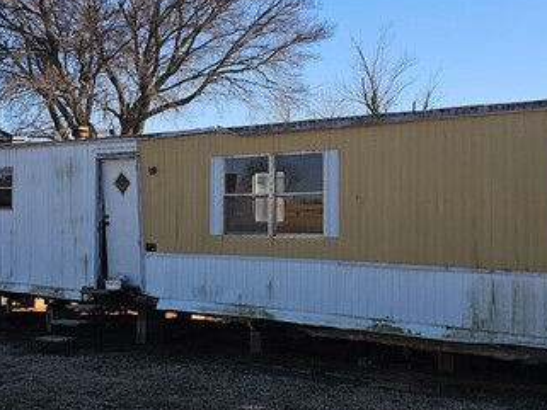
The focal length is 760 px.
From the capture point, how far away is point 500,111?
23.5 ft

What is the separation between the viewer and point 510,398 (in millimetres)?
7009

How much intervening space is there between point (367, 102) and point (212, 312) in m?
21.3

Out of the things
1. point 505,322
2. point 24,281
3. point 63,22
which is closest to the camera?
point 505,322

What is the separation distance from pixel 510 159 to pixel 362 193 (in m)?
1.67

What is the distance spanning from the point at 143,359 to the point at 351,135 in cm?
364

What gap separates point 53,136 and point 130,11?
4.17 metres

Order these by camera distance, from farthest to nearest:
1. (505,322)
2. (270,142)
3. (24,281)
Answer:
(24,281) → (270,142) → (505,322)

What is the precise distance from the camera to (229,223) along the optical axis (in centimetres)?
916

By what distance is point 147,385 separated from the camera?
7.76 m

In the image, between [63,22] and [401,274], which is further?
[63,22]

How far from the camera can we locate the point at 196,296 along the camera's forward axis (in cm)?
941

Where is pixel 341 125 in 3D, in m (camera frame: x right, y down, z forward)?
(0.74, -0.87, 8.24)

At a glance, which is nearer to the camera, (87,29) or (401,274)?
(401,274)

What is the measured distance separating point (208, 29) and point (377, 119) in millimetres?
15603

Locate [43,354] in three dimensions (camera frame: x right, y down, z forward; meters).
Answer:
(-2.84, 1.85, 9.64)

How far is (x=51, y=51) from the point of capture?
20950 millimetres

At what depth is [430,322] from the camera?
301 inches

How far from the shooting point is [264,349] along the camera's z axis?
936cm

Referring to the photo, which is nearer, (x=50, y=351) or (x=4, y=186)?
(x=50, y=351)

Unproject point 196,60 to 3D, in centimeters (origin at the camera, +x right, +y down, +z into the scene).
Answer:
(-228, -432, 2266)

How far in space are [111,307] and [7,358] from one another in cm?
144

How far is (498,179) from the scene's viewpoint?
283 inches
